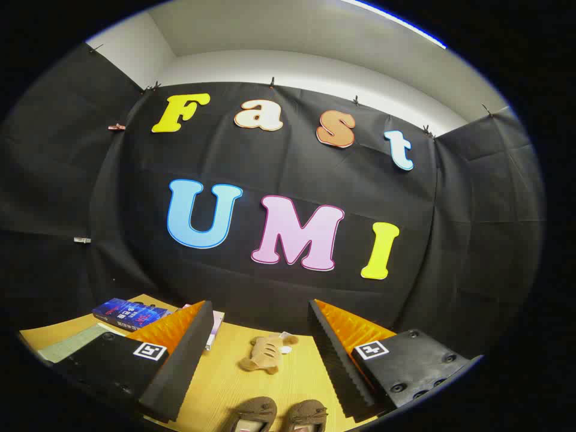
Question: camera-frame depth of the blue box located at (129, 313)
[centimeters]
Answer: I'd say 42 centimeters.

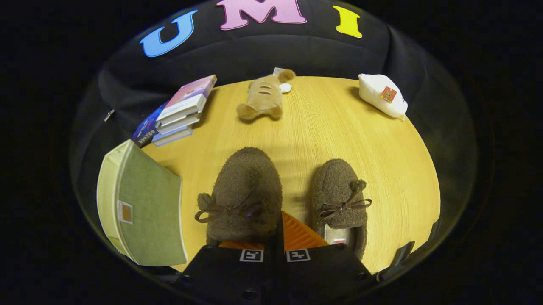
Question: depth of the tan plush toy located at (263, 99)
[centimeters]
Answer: I'd say 32 centimeters.

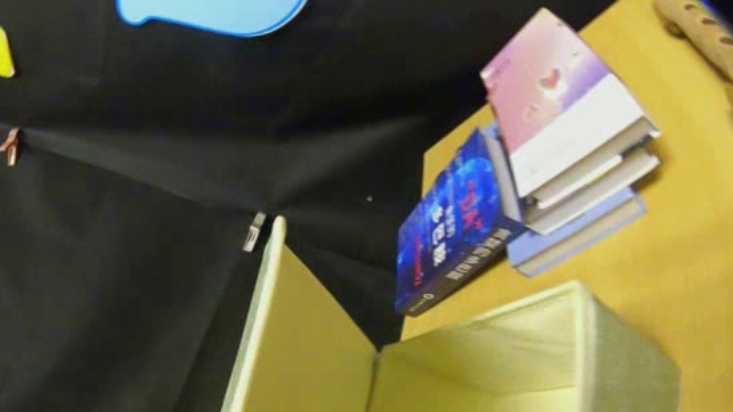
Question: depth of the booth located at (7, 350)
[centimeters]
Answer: I'd say 67 centimeters.

